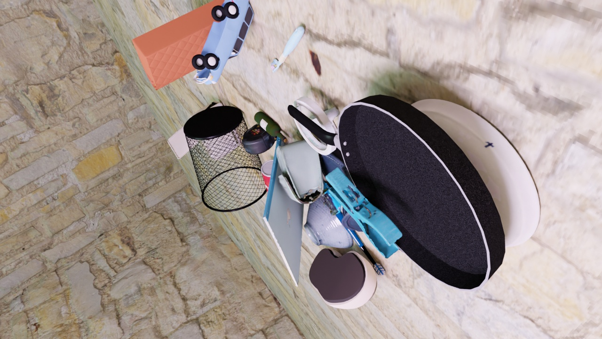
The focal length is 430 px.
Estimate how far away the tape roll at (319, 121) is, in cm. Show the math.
Edges: (295, 100), (333, 152)
Actual size ≈ 9.4 cm
Size in the image = √((333 − 295)² + (152 − 100)²) = 64 px
Depth = focal length × actual size ÷ size in the image = 430 × 9.4 ÷ 64 = 63.2 cm
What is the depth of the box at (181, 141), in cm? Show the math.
Edges: (220, 103), (172, 151)
Actual size ≈ 18.2 cm
Size in the image = √((220 − 172)² + (151 − 103)²) = 68 px
Depth = focal length × actual size ÷ size in the image = 430 × 18.2 ÷ 68 = 115.1 cm
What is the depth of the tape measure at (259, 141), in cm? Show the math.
Edges: (245, 131), (268, 150)
Actual size ≈ 6.1 cm
Size in the image = √((268 − 245)² + (150 − 131)²) = 30 px
Depth = focal length × actual size ÷ size in the image = 430 × 6.1 ÷ 30 = 87.4 cm
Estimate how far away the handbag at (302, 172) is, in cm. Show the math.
Edges: (299, 140), (299, 203)
Actual size ≈ 10.7 cm
Size in the image = 203 − 140 = 63 px
Depth = focal length × actual size ÷ size in the image = 430 × 10.7 ÷ 63 = 73.0 cm
